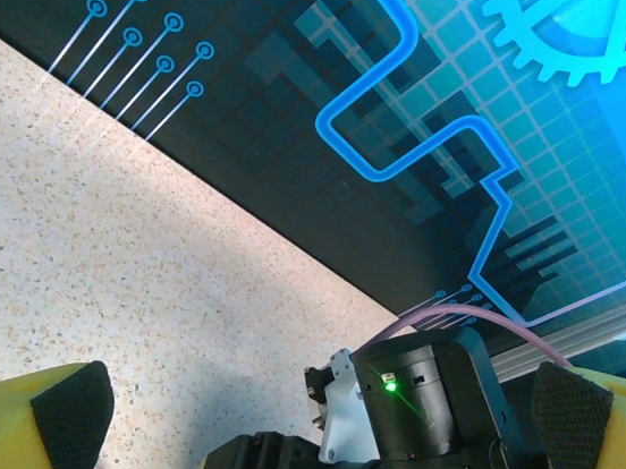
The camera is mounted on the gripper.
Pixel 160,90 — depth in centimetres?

Approximately 45.5 cm

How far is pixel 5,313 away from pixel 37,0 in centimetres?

Approximately 28.3 cm

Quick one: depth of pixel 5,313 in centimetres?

Approximately 29.0 cm

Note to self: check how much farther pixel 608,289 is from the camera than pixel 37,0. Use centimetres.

Approximately 36.0 cm

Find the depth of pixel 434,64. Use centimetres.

Approximately 45.4 cm

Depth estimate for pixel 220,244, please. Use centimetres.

Approximately 49.7 cm

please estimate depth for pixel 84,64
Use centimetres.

Approximately 43.1 cm

